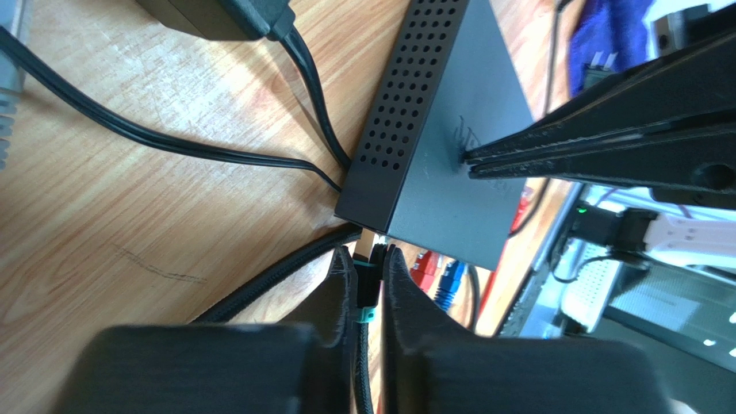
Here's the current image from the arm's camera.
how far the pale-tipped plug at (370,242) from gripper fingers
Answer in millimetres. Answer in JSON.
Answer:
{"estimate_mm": 15}
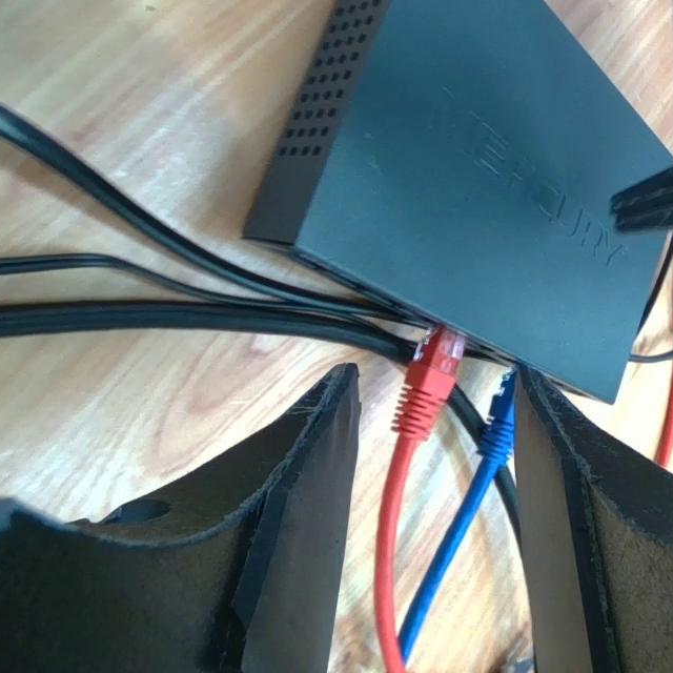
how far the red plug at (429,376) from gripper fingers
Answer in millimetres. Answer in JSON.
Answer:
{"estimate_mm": 52}
